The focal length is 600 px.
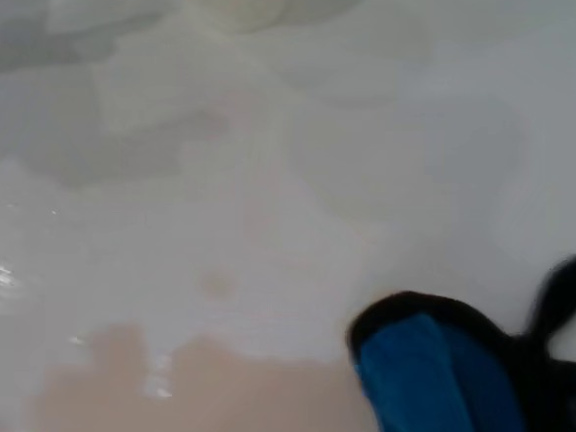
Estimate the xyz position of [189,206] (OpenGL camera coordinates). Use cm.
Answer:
(-4.4, 0.4, -26.8)

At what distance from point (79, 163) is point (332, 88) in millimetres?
125

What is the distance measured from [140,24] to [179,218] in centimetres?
11.9

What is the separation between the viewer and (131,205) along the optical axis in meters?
0.27

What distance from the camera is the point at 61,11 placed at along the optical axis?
33.0 centimetres

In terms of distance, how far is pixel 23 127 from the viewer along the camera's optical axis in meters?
0.29

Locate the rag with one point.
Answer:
[446, 387]

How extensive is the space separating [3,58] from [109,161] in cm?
9.0

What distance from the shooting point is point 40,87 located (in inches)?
12.01

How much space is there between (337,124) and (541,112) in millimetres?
96

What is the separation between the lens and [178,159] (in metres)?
0.28

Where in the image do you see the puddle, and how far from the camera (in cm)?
(201, 394), 23.3 cm

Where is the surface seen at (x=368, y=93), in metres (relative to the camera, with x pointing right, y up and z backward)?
(0.039, 0.059, -0.290)

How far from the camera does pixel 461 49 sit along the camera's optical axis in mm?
301

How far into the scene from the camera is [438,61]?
298 millimetres

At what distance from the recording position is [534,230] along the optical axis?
25.3 cm
